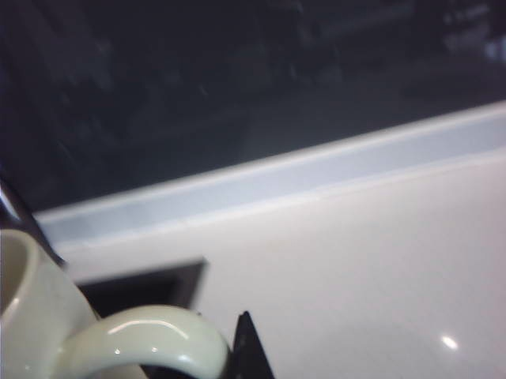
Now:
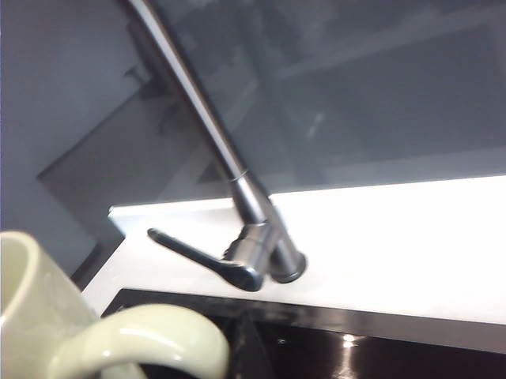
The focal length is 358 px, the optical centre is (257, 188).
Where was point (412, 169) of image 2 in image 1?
[140, 177]
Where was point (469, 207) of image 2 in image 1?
[172, 199]
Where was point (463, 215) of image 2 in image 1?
[171, 206]
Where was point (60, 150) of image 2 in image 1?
out of view
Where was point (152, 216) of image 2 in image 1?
out of view
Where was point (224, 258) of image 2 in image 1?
out of view
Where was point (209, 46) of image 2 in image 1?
out of view
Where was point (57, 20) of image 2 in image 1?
out of view
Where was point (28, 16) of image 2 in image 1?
out of view
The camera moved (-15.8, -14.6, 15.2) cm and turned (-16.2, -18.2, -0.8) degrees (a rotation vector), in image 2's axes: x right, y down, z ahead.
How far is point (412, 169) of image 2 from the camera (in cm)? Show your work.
Match in image 1: (140, 177)
Lens distortion: small
With the camera's turn undone = (140, 177) rotated by (16.2, 18.2, 0.8) degrees = (257, 74)
Shift in x = 257 - 412 = -155 px
Pixels from centre = 257 - 257 = 0 px
Depth = (focal length * move right - pixels from centre * move ahead) / shift = (358 * (-15.8) - 0 * 15.2) / (-155) = (-5656.4 - 0) / (-155) = -5656.4 / (-155) = 36.5 cm
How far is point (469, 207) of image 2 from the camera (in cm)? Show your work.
Match in image 1: (172, 199)
Lens distortion: small
With the camera's turn undone = (172, 199) rotated by (16.2, 18.2, 0.8) degrees = (288, 96)
Shift in x = 288 - 469 = -181 px
Pixels from centre = 288 - 257 = 31 px
Depth = (focal length * move right - pixels from centre * move ahead) / shift = (358 * (-15.8) - 31 * 15.2) / (-181) = (-5656.4 - 471.2) / (-181) = -6127.6 / (-181) = 33.9 cm
